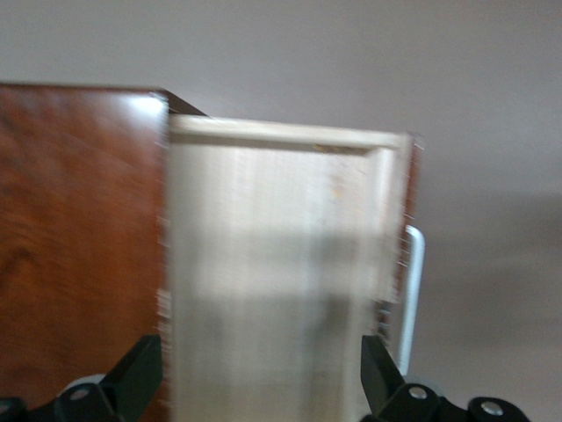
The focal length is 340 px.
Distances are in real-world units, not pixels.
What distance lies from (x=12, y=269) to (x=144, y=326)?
0.334ft

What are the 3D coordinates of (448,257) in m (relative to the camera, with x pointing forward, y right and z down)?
(0.459, 0.223, 0.057)

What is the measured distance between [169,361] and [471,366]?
0.431m

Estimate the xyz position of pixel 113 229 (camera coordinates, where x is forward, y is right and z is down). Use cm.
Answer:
(23.9, -12.0, 1.0)

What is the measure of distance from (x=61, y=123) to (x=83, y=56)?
10.00 inches

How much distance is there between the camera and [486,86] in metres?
0.428

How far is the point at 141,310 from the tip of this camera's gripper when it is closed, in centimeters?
12.6

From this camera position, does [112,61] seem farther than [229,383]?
Yes

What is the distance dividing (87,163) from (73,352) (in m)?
0.142

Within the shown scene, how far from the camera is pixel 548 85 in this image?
0.428 m

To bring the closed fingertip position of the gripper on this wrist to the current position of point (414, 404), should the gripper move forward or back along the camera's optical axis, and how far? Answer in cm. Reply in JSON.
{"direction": "back", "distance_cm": 6.6}

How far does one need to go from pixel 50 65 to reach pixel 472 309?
64.1 cm

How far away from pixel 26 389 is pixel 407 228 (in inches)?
13.02

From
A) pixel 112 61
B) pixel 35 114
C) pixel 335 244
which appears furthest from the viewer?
pixel 112 61

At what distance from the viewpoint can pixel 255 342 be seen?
0.335 meters

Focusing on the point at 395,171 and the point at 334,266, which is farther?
the point at 334,266

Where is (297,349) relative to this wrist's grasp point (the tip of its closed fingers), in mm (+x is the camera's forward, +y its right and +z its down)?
(182, 24, 75)

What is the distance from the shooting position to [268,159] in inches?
11.99

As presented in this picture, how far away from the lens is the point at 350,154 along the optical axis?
1.036ft

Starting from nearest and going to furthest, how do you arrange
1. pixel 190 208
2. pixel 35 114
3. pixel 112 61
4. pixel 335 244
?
pixel 35 114, pixel 190 208, pixel 335 244, pixel 112 61

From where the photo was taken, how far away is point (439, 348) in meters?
0.478

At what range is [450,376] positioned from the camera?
485 mm

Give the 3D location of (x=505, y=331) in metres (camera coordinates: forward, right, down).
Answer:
(0.475, 0.312, 0.164)

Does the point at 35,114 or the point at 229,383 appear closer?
the point at 35,114

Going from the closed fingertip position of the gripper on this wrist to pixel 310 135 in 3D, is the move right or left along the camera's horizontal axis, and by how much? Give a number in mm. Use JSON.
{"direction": "right", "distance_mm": 33}

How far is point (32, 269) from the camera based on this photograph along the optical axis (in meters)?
0.242

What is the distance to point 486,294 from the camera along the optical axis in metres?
0.467
